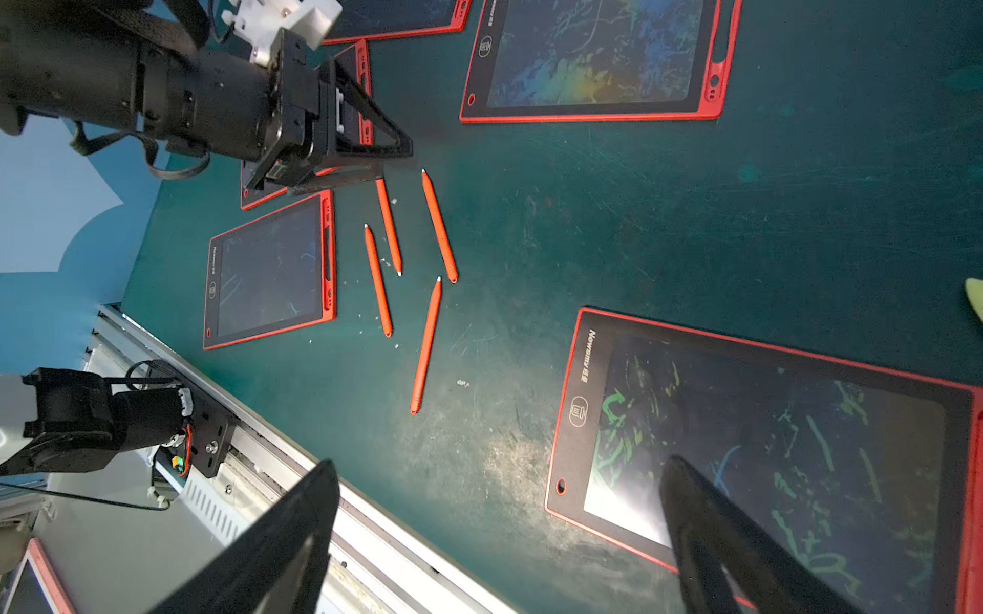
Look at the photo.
to get to the stylus at (428,184), which way does the gripper go and how far on each axis -> Roughly 6.8cm to the left, 2.0cm up and 29.1cm forward.
If I wanted my jaws lined up with the tablet at (271,290), how far would I slide sideways? -> It comes to 27.0cm to the left.
Robot, how far forward along the gripper's pointing direction is the tablet at (271,290) from your fingertips? -> Around 30.5cm to go.
